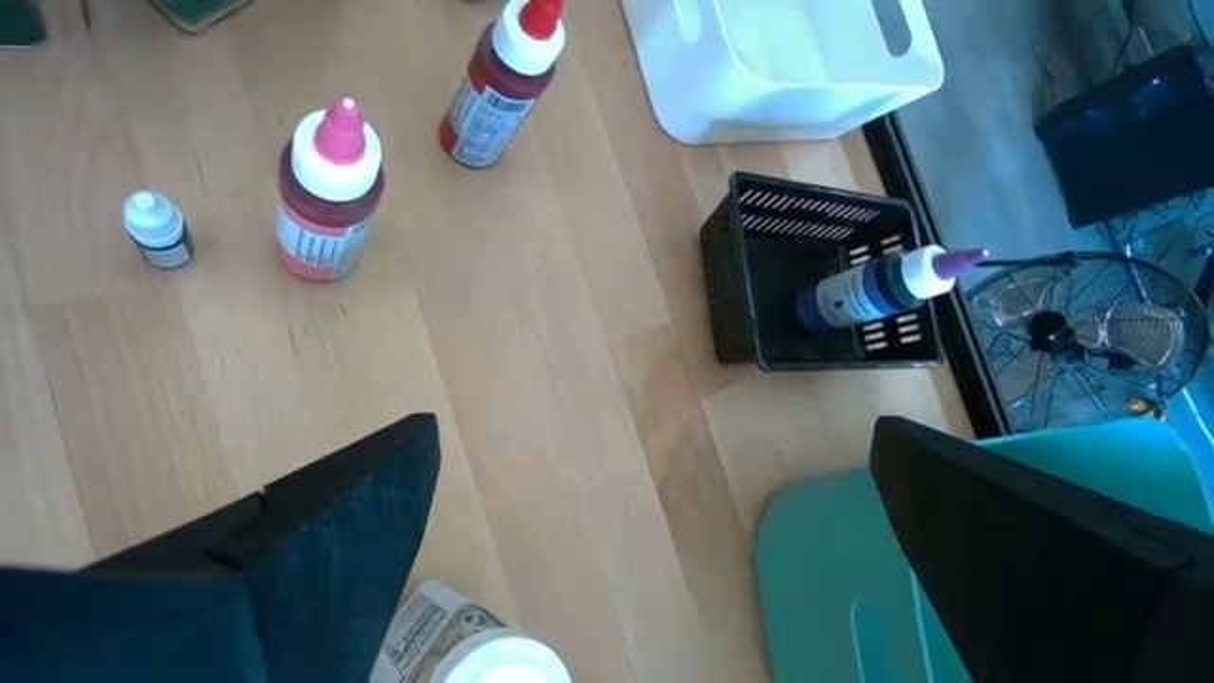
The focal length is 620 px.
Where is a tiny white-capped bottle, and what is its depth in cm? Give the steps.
Pixel: (154, 221)
Edge pixels: (132, 242), (180, 218)
Size in the image = sqrt((180 - 132)**2 + (242 - 218)**2) = 54 px
Actual size ~ 1.9 cm
Depth = focal length * actual size / size in the image = 620 * 1.9 / 54 = 21.8 cm
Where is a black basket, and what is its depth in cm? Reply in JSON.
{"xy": [790, 230], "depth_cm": 41.0}
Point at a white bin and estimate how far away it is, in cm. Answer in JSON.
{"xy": [824, 55], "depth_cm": 48.1}
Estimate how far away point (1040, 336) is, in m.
1.523
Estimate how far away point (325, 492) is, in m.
0.074
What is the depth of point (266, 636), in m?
0.061
